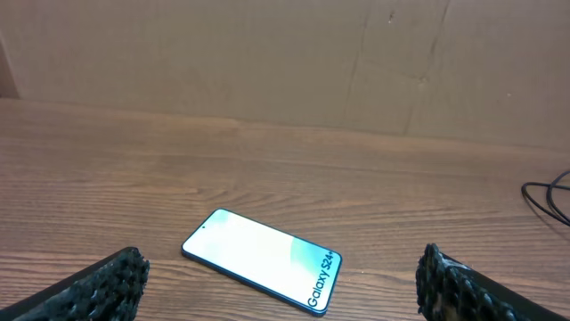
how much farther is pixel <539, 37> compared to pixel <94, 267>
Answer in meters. About 0.480 m.
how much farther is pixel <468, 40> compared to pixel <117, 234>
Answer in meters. About 0.243 m.
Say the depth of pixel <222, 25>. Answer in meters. About 0.530 m.
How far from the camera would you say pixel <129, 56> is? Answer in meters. About 0.553 m.
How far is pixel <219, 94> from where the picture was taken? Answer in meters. About 0.594 m.
